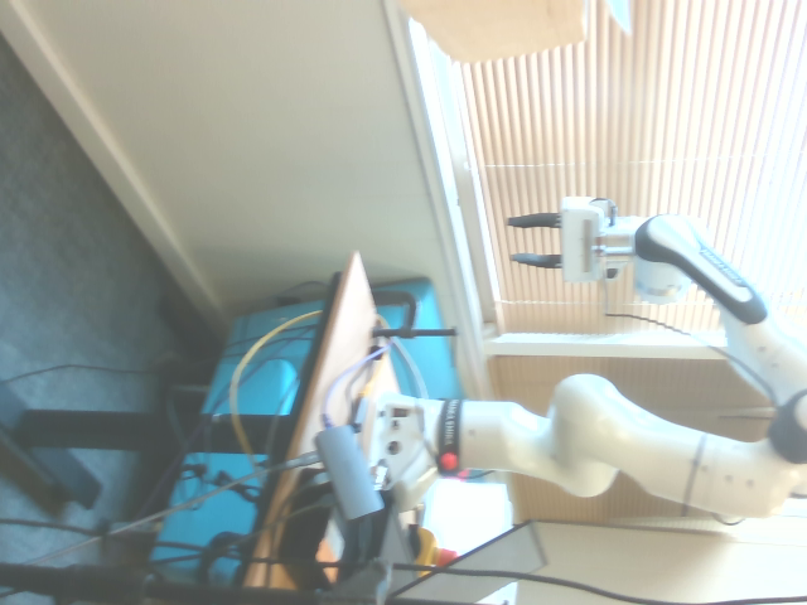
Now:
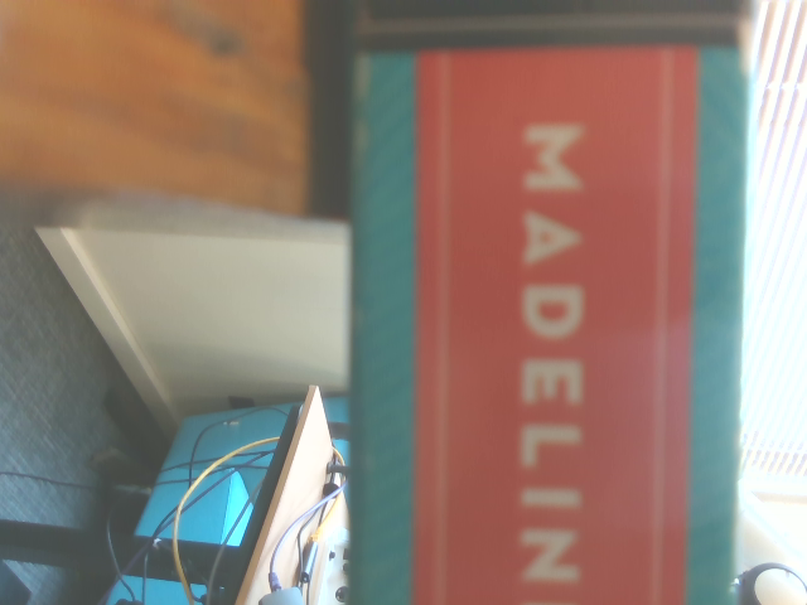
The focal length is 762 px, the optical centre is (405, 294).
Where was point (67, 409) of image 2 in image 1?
[123, 313]
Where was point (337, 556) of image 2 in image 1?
[386, 414]
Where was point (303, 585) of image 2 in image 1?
[355, 433]
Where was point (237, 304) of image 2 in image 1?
[274, 201]
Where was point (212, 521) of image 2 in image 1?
[265, 399]
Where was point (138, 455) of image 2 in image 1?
[195, 359]
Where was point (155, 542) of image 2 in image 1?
[215, 416]
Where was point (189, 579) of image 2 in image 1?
[250, 444]
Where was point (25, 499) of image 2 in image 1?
[94, 397]
